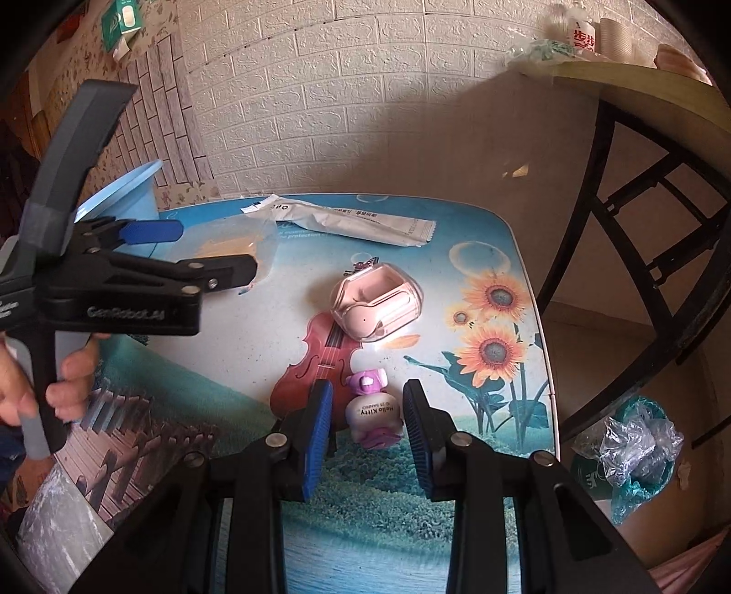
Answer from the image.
[INFO] more distant of the case / the bottle: the case
[INFO] the table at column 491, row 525 distance from viewpoint: 3.9 cm
[INFO] the case real width: 4.7 cm
